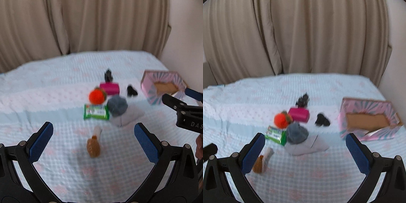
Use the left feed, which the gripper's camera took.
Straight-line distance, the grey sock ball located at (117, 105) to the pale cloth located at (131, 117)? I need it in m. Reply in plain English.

A string stretched from the grey sock ball located at (117, 105) to the pale cloth located at (131, 117) would measure 0.119 metres.

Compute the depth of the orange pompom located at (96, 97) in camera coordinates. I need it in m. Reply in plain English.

The depth at the orange pompom located at (96, 97) is 0.449 metres.

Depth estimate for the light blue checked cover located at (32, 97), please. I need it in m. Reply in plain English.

The light blue checked cover located at (32, 97) is at a depth of 0.492 metres.

